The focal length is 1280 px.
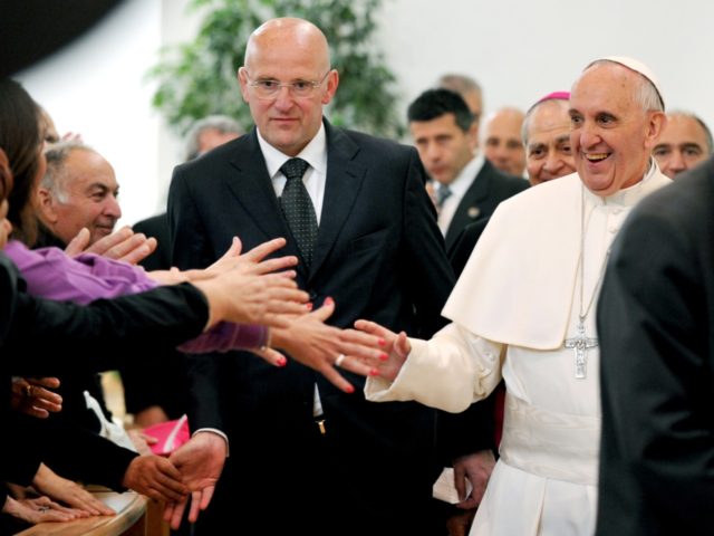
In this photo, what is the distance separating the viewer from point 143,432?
16.4 feet

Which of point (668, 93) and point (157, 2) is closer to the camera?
point (668, 93)

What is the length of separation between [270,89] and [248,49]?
194mm

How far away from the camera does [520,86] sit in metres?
10.8

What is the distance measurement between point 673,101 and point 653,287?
7781mm

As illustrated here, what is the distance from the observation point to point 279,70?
170 inches

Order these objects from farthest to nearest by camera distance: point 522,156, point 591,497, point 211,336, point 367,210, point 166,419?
1. point 522,156
2. point 166,419
3. point 367,210
4. point 591,497
5. point 211,336

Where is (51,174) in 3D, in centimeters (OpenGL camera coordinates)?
(-114, 35, -475)

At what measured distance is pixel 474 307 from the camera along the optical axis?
3.83m

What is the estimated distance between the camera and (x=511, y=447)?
12.4ft

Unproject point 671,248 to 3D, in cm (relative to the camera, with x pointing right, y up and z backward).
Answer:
(57, 4, -230)

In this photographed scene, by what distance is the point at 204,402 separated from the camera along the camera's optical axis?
4.02 m

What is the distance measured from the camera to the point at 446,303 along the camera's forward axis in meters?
3.92

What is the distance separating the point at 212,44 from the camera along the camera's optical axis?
10.9m

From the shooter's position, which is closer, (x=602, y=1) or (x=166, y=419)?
(x=166, y=419)

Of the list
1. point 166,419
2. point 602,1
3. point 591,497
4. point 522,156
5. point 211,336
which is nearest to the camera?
point 211,336

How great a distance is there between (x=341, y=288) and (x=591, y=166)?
894 mm

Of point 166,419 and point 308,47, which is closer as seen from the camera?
point 308,47

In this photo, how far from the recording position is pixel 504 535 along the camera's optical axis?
3.67 metres

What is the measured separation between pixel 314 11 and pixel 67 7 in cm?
206

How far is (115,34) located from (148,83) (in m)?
0.52

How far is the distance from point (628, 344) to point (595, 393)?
1.27 metres

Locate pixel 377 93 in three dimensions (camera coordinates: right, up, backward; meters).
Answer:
(0.18, 1.51, -11.02)
